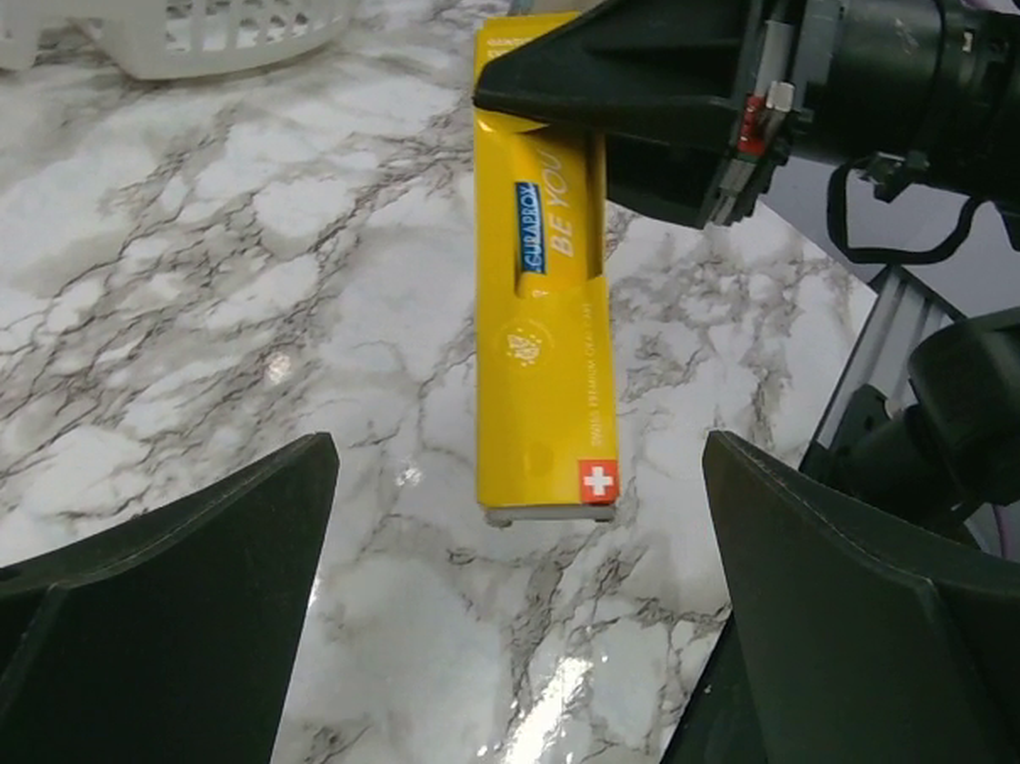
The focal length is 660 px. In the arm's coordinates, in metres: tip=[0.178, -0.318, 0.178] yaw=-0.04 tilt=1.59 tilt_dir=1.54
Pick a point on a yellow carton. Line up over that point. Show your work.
Yellow carton: pixel (547, 399)
Where the gripper would land: (496, 481)
Error right in the image ≈ 0.008 m
Error up in the image ≈ 0.018 m
Image right, in the arm's axes = (cos(yaw), sin(yaw)) = (cos(-0.04), sin(-0.04)) = (0.999, -0.040)
Image up, in the arm's axes = (-sin(yaw), cos(yaw)) = (0.040, 0.999)
Move = error right × image right + error up × image up = 0.008 × (0.999, -0.040) + 0.018 × (0.040, 0.999) = (0.009, 0.018) m
New position = tip + move = (0.178, -0.318) + (0.009, 0.018) = (0.187, -0.300) m
Distance to move = √(0.009² + 0.018²) = 0.02012 m
Lined up before moving (within 0.02 m)? 0.02012 ≥ 0.02, so no
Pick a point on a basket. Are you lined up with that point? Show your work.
Basket: pixel (166, 19)
Where the gripper would land: (496, 481)
Error right in the image ≈ -0.180 m
Error up in the image ≈ 0.302 m
Image right, in the arm's axes = (cos(yaw), sin(yaw)) = (cos(-0.04), sin(-0.04)) = (0.999, -0.040)
Image up, in the arm's axes = (-sin(yaw), cos(yaw)) = (0.040, 0.999)
Move = error right × image right + error up × image up = -0.180 × (0.999, -0.040) + 0.302 × (0.040, 0.999) = (-0.168, 0.309) m
New position = tip + move = (0.178, -0.318) + (-0.168, 0.309) = (0.010, -0.009) m
Distance to move = √((-0.168)² + 0.309²) = 0.352 m
Lined up (within 0.02 m)? 0.352 ≥ 0.02, so no
